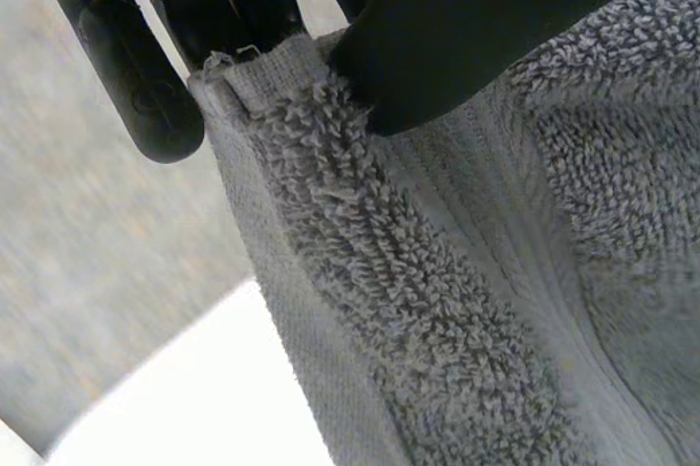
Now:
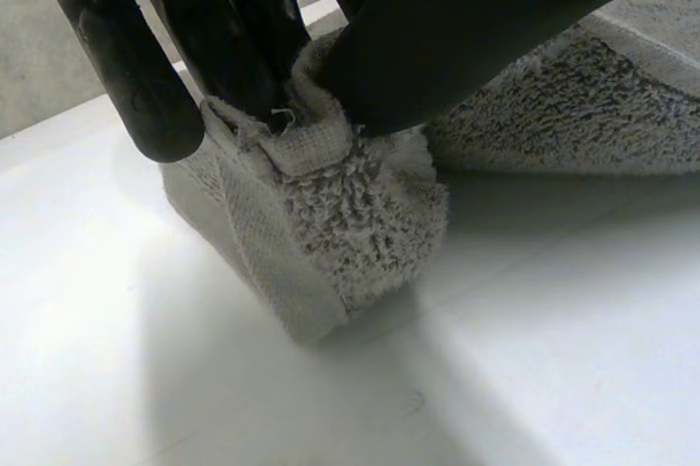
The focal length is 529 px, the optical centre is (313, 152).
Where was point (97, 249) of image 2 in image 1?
out of view
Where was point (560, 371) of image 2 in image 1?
out of view
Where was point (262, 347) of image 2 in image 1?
out of view
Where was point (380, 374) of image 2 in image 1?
out of view
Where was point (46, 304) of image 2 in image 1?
out of view
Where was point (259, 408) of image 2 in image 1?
out of view
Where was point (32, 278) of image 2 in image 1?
out of view
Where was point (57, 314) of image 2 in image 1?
out of view
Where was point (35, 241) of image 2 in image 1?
out of view
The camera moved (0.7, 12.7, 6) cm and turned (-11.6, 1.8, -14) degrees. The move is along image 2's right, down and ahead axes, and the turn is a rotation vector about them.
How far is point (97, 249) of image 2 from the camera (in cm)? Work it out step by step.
In image 1: out of view, so can't triangulate
Depth by eye: about 29.7 cm
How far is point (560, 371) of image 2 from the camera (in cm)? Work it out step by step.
In image 1: out of view, so can't triangulate
Depth by eye: about 13.9 cm
